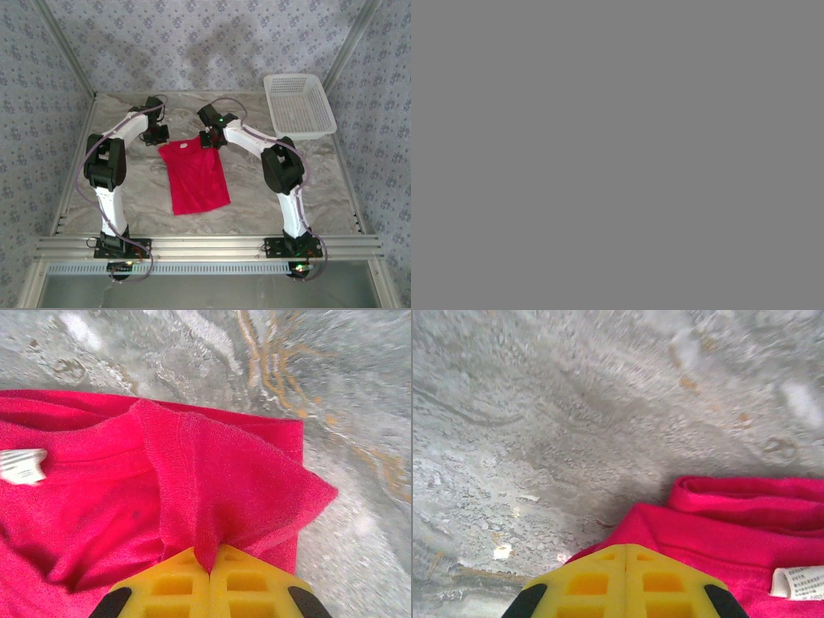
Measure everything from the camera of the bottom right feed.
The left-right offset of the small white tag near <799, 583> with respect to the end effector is 78 mm right.
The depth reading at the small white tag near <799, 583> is 112 mm.
